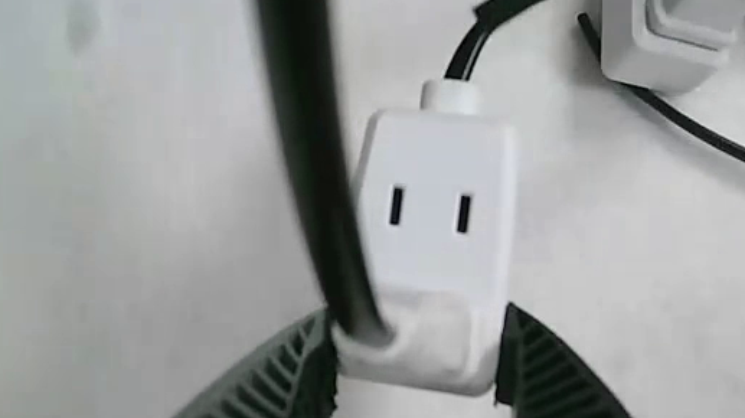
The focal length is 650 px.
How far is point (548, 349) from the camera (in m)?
0.111
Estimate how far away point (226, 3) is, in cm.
19.8
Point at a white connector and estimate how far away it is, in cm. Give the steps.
Pixel: (438, 165)
Edge pixels: (409, 386), (455, 81)
Apparent size = √((455 − 409)² + (386 − 81)²) = 308 px
Real size ≈ 6.0 cm
Depth = focal length × real size ÷ apparent size = 650 × 6.0 ÷ 308 = 12.7 cm
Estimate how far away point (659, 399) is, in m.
0.157
